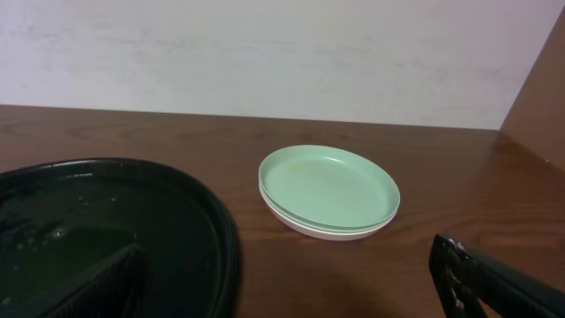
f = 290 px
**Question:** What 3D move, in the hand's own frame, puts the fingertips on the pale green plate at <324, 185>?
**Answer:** Right: 6.1 centimeters, down: 13.3 centimeters, forward: 28.1 centimeters.

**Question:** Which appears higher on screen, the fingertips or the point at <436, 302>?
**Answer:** The fingertips.

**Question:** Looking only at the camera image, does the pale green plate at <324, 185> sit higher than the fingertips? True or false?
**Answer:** True.

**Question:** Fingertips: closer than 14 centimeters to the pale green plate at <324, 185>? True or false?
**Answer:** False.

